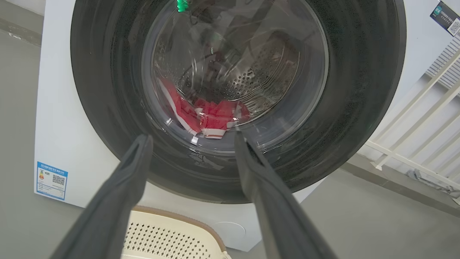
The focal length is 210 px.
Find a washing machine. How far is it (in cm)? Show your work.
Position in the image: (208, 44)
Endpoints: (37, 100), (391, 100)
Span in the image = 391 - 37 = 354 px
Physical span ≈ 51.8 cm
Depth = focal length × physical span / span in the image = 210 × 51.8 / 354 = 30.7 cm
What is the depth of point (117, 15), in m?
0.25
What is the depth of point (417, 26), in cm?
27.5
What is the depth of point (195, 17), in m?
0.29
